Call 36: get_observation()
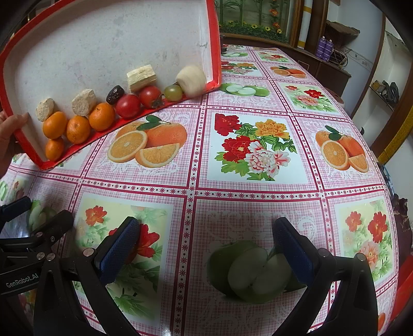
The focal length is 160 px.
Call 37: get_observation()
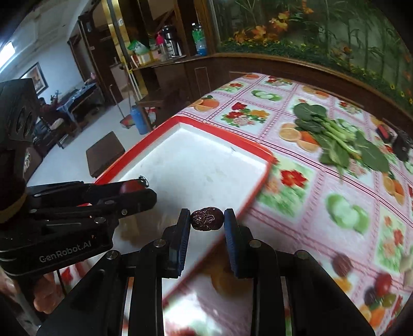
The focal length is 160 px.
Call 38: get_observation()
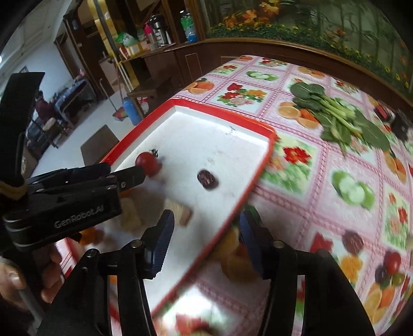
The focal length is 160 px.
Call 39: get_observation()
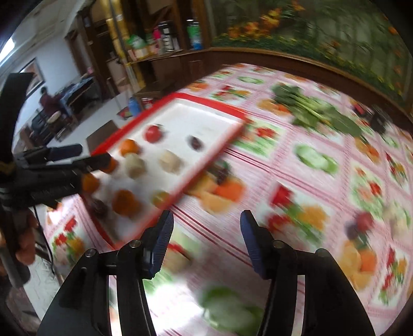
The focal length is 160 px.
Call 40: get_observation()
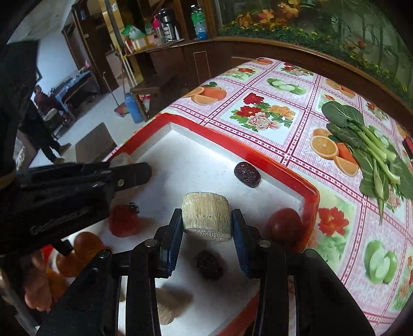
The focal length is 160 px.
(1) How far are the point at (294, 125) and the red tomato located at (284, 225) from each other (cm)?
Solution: 15.6 centimetres
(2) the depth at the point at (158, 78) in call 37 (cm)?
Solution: 135.3 centimetres
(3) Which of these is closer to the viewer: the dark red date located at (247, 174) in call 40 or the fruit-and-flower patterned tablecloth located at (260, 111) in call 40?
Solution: the dark red date
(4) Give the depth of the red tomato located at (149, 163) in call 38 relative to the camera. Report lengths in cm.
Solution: 19.8 centimetres
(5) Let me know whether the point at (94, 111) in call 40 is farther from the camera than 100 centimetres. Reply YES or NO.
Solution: YES
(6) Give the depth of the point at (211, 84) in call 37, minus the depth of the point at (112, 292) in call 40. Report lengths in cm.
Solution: 120.7 centimetres
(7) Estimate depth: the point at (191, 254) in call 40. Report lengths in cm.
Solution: 12.2 centimetres
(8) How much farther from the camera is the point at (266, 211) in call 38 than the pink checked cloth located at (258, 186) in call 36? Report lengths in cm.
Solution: 3.2 centimetres
